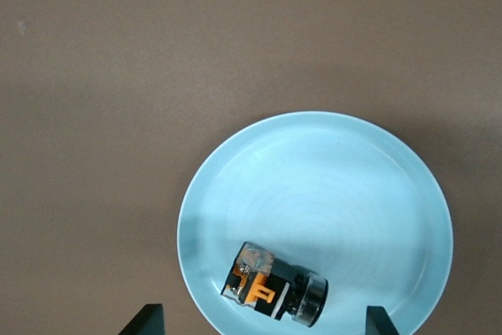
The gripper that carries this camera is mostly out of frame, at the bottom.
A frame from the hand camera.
Figure out whether the light blue plate near (355, 198) lies left or right of the hand.
Answer:
right
The orange switch near (275, 286) sideways from the fingers: how far? Use mm.
Answer:
3 right
remaining gripper advance to the orange switch near (275, 286)? Use mm.
Answer:
59
